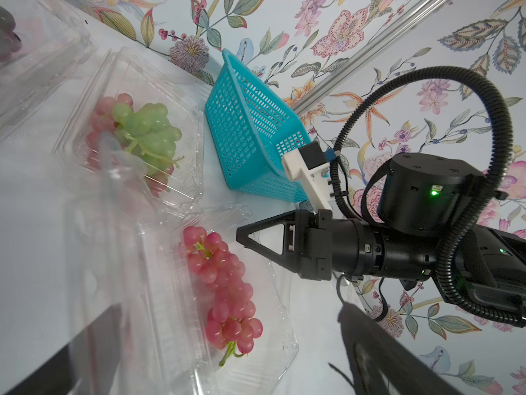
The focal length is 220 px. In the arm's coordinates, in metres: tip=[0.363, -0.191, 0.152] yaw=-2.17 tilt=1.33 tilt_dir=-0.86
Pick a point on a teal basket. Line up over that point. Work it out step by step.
Teal basket: pixel (249, 137)
Going straight down, the gripper lands at: (101, 359)
Offset right in the picture ≈ 0.085 m
Offset up in the picture ≈ 0.269 m
Picture right, in the arm's axes = (cos(yaw), sin(yaw)) = (cos(-2.17), sin(-2.17)) = (-0.564, -0.826)
Picture up, in the arm's axes = (-sin(yaw), cos(yaw)) = (0.826, -0.564)
Move = offset right × picture right + offset up × picture up = 0.085 × (-0.564, -0.826) + 0.269 × (0.826, -0.564) = (0.174, -0.222) m
New position = tip + move = (0.363, -0.191) + (0.174, -0.222) = (0.537, -0.413) m
Length of the move = √(0.174² + (-0.222)²) = 0.282 m
Lined up to begin with (within 0.02 m)? 0.282 ≥ 0.02, so no
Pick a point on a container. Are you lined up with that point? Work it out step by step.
Container: pixel (1, 51)
Going straight down, the gripper lands at: (101, 359)
Offset right in the picture ≈ -0.173 m
Offset up in the picture ≈ 0.189 m
Picture right, in the arm's axes = (cos(yaw), sin(yaw)) = (cos(-2.17), sin(-2.17)) = (-0.564, -0.826)
Picture up, in the arm's axes = (-sin(yaw), cos(yaw)) = (0.826, -0.564)
Move = offset right × picture right + offset up × picture up = -0.173 × (-0.564, -0.826) + 0.189 × (0.826, -0.564) = (0.254, 0.036) m
New position = tip + move = (0.363, -0.191) + (0.254, 0.036) = (0.617, -0.155) m
Length of the move = √(0.254² + 0.036²) = 0.257 m
Lined up (within 0.02 m)? 0.257 ≥ 0.02, so no
